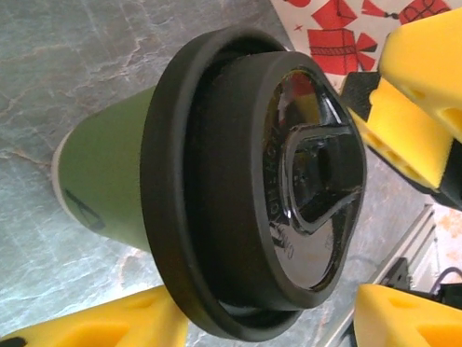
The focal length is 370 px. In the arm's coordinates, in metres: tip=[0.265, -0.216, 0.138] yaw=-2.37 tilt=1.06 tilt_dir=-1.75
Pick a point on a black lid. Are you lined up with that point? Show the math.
Black lid: pixel (252, 168)
Going straight down, the gripper lands at: (270, 300)
Error right in the image: about -0.023 m
Error up in the image: about 0.032 m
Image right, in the arm's axes = (cos(yaw), sin(yaw)) = (cos(-2.37), sin(-2.37)) = (-0.717, -0.697)
Image up, in the arm's axes = (-sin(yaw), cos(yaw)) = (0.697, -0.717)
Move = error right * image right + error up * image up = -0.023 * (-0.717, -0.697) + 0.032 * (0.697, -0.717) = (0.039, -0.007) m
Goal = tip + move = (0.265, -0.216) + (0.039, -0.007) = (0.304, -0.223) m
Distance to move = sqrt(0.039^2 + (-0.007)^2) = 0.040 m
Lined up (within 0.02 m)? 0.040 >= 0.02, so no
